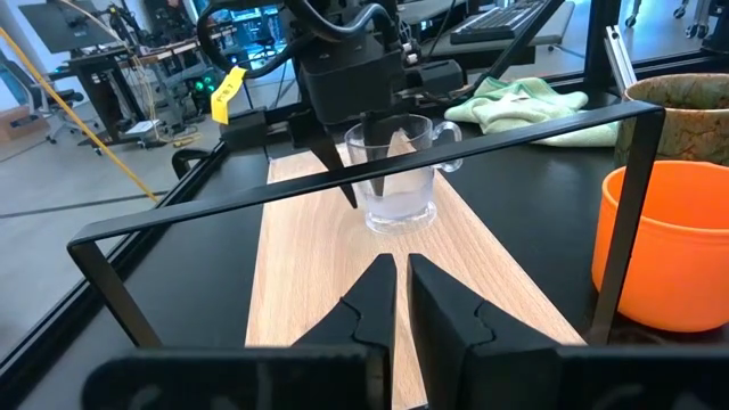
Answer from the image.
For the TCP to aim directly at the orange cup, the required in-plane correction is 17.9 centimeters right and 7.4 centimeters down.
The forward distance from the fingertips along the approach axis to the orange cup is 9.6 centimeters.
